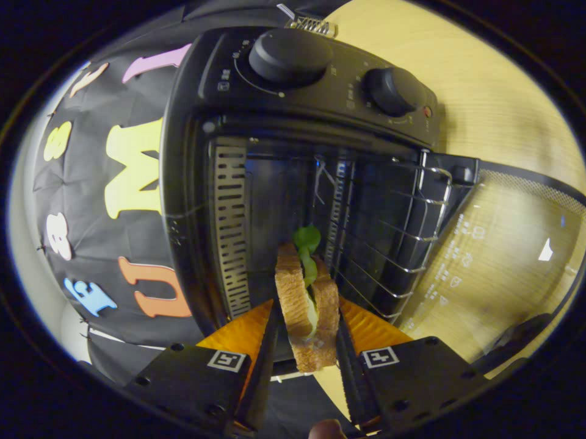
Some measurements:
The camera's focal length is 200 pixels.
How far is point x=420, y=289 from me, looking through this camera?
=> It's 153 millimeters away.
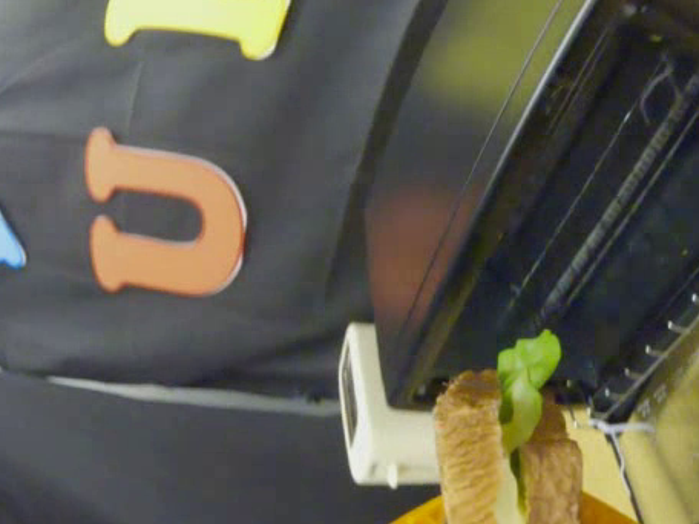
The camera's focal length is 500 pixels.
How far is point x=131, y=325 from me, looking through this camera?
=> It's 973 millimeters away.
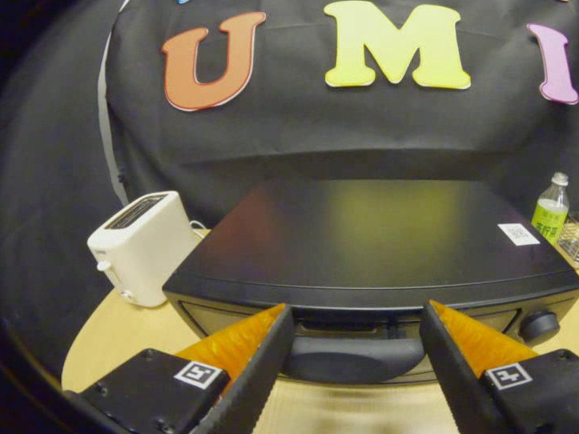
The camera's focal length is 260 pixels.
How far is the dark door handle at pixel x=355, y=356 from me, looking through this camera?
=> It's 116 millimeters away.
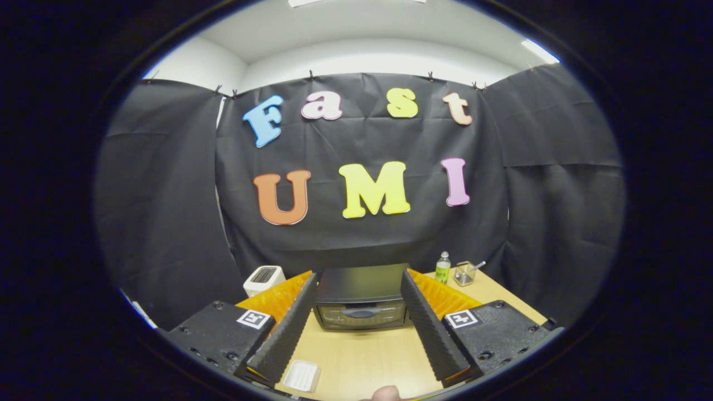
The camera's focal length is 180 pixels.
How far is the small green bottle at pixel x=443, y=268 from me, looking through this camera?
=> It's 639 millimeters away.
